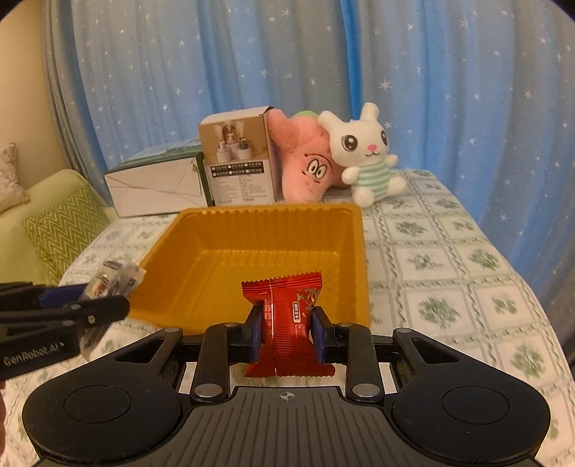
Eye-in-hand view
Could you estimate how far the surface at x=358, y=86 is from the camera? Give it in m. The camera is 0.553 metres from the surface at x=358, y=86.
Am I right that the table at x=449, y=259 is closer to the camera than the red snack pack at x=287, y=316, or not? no
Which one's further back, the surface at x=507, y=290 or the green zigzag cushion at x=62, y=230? I think the green zigzag cushion at x=62, y=230.
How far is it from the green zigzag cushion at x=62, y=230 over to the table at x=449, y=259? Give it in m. 1.359 metres or so.
